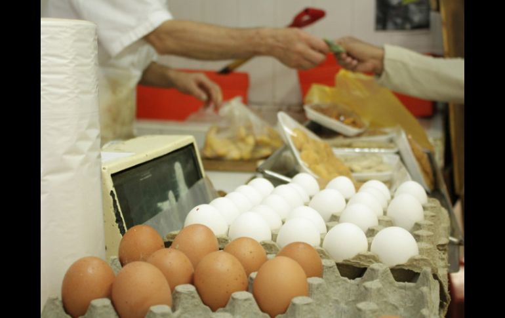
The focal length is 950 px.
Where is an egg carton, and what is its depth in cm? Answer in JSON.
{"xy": [405, 272], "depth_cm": 90.2}
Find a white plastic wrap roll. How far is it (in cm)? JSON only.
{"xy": [68, 151], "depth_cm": 84.8}
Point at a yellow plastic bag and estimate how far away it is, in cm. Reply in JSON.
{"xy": [369, 103], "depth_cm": 184.4}
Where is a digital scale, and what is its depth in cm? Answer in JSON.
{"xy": [150, 185], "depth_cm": 103.6}
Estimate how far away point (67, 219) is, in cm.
85.1
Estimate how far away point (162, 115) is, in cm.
234.1
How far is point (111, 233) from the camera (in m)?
0.956
